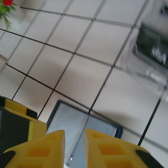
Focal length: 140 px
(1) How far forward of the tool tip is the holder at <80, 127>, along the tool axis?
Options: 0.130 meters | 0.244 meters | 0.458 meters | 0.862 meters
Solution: 0.130 meters
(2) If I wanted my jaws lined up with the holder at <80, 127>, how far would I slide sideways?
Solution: 0.014 meters right
